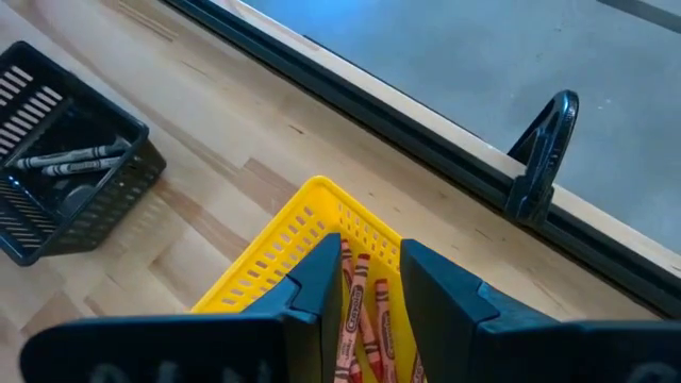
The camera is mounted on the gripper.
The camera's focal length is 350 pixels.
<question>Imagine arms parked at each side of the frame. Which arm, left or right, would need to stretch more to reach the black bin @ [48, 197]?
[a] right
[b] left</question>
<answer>a</answer>
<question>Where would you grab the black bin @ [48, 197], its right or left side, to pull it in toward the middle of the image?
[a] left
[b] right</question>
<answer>b</answer>
